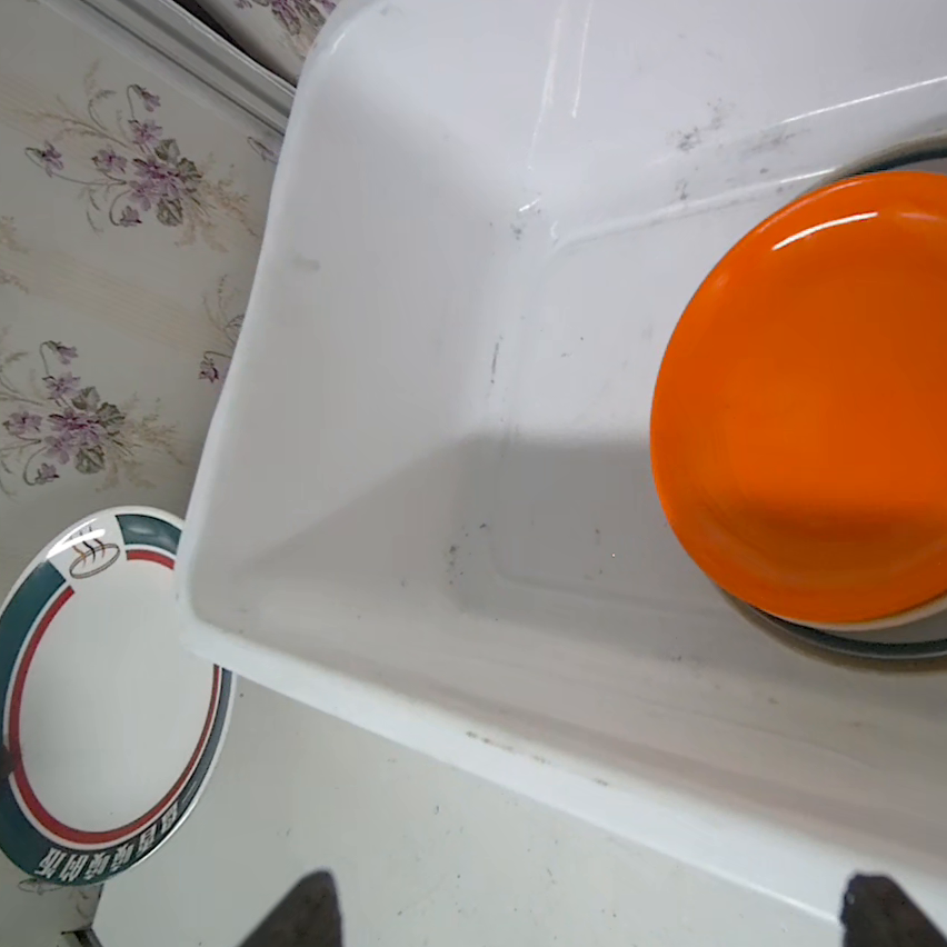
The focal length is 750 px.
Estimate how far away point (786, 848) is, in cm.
15.4
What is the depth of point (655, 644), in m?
0.36
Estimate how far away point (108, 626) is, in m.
0.42
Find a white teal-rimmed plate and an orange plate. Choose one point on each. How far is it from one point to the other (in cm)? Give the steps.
White teal-rimmed plate: pixel (99, 706), depth ≈ 41.0 cm
Orange plate: pixel (870, 400), depth ≈ 26.3 cm
Offset across the image ≈ 39.1 cm
Depth offset = 41.0 − 26.3 = 14.7 cm
Straight-line distance = √(offset across the image² + depth offset²) = √(39.1² + 14.7²) = 41.8 cm
